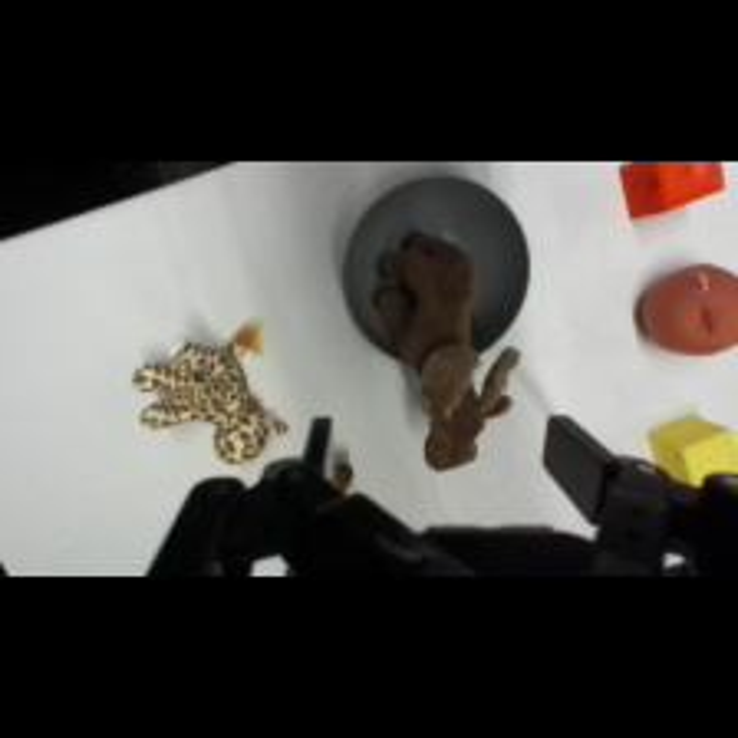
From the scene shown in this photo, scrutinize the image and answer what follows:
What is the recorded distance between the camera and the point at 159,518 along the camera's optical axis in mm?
479

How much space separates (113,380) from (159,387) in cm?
7.8

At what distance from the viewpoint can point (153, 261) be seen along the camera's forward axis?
0.422 metres

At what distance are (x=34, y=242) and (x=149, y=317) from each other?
0.134m

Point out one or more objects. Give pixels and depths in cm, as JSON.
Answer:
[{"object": "dark brown deer", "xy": [439, 331], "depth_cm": 36.0}, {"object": "ball", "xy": [693, 308], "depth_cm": 39.0}, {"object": "grey bowl", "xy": [495, 232], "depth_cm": 40.1}, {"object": "yellow block", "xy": [693, 449], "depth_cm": 43.4}]

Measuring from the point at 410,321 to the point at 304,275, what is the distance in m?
0.131

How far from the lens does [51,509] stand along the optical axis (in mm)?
470

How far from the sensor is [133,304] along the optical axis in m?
0.430

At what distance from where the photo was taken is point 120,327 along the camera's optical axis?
43.4cm

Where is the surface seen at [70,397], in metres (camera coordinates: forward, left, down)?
(0.445, 0.335, 0.026)

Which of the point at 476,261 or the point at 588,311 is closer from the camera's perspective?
the point at 476,261

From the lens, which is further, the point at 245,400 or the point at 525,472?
the point at 525,472

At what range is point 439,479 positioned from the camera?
484mm

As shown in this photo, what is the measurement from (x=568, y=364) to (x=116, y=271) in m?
0.510

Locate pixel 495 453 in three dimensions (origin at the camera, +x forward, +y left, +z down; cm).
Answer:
(48.1, -15.1, 9.6)

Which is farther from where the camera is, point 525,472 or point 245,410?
point 525,472

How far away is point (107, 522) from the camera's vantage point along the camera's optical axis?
0.477m

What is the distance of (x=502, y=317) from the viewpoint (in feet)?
1.301
